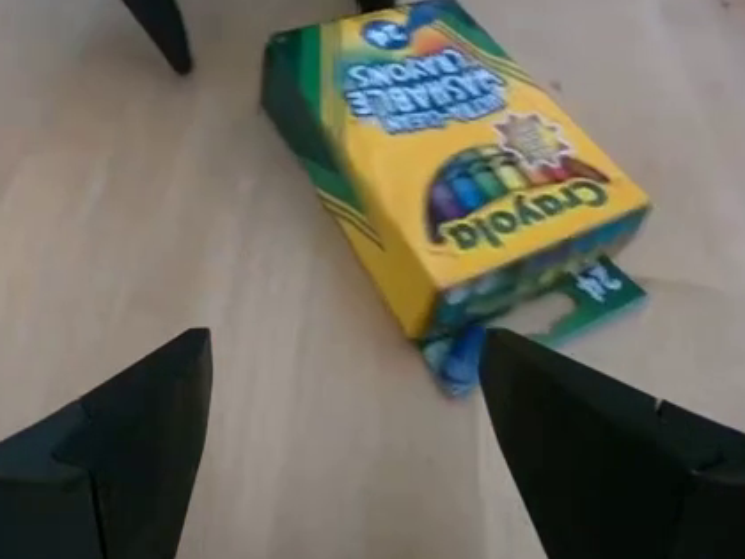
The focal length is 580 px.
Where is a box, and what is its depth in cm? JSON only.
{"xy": [478, 197], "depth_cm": 14.5}
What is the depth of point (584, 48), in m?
0.229
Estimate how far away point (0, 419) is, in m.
0.131
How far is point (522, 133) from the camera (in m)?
0.162
